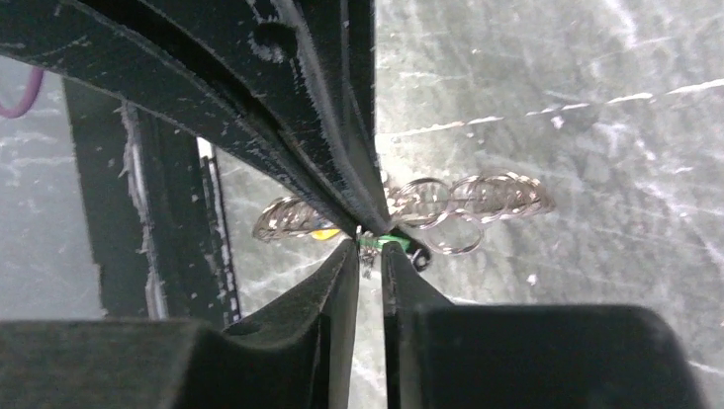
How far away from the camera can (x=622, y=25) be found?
0.28 meters

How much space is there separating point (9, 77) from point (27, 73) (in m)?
0.02

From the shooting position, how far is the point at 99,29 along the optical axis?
0.07 metres

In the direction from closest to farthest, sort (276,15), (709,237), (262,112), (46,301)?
(276,15) < (262,112) < (709,237) < (46,301)

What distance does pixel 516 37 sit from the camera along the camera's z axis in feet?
0.95

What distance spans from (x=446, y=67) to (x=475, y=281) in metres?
0.15

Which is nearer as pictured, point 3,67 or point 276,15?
point 276,15

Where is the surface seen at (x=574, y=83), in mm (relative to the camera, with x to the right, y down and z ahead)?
(147, -84, 285)

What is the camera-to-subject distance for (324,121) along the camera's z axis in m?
0.10

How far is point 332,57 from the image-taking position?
10.7cm

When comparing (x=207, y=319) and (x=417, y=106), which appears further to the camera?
(x=207, y=319)

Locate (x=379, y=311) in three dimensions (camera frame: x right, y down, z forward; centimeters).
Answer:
(1.3, 8.0, 32.3)

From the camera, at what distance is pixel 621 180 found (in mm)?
284

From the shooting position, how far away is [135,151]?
13.71 inches

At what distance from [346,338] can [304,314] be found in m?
0.03

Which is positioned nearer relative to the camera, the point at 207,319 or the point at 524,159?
the point at 524,159

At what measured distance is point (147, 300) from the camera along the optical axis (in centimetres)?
35.6

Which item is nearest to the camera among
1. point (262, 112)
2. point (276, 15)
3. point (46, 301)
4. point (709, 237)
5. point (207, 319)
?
point (276, 15)

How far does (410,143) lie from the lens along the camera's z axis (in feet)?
1.02

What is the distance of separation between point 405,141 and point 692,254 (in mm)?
213

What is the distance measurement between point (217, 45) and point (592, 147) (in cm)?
27.9

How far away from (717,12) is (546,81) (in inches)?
4.60

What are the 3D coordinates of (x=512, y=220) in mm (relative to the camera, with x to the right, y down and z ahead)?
(107, 12, 299)
